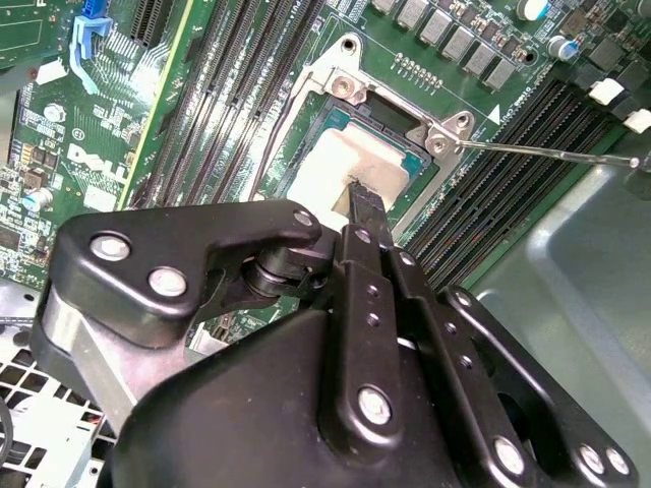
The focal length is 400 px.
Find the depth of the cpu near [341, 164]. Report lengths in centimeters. Around 16.9 centimeters
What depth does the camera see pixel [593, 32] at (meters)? Around 0.148 meters
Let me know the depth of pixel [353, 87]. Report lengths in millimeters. Around 154 millimeters
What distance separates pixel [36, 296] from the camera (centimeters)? Around 24.1 centimeters
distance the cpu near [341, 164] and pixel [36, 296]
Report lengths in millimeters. Around 206 millimeters
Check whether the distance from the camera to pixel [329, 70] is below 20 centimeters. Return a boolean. True
